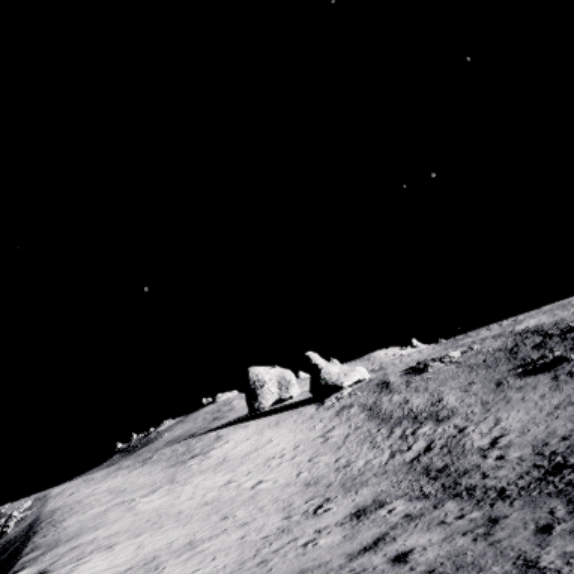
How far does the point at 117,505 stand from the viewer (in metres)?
32.3

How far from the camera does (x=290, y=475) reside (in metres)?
32.0

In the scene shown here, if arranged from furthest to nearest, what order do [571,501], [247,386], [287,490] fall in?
[247,386], [287,490], [571,501]

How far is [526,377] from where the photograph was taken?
120 ft

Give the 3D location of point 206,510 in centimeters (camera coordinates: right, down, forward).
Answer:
(-493, 1380, 2721)

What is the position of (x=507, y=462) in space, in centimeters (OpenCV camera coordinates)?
(910, 760, 2067)

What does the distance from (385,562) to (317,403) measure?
143ft

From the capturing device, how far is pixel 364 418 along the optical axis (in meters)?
42.4

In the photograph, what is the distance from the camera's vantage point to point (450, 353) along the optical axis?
51.5 metres

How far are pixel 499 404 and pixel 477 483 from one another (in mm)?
16200

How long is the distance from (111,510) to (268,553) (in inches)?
824

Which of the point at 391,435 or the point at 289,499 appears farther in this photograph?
the point at 391,435

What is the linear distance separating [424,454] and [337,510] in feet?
29.6

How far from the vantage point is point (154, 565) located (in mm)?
17348

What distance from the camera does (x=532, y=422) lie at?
26.5m

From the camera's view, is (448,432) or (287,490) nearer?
(287,490)

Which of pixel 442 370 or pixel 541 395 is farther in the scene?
pixel 442 370

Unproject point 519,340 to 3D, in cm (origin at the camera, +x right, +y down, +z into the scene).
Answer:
(2137, 572, 4822)

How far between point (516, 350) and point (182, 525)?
33583 millimetres

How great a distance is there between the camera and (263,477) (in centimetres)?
3303

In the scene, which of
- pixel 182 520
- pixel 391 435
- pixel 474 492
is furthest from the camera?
pixel 391 435

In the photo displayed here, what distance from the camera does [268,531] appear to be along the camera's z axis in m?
19.8

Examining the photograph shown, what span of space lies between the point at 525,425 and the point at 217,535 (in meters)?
17.2
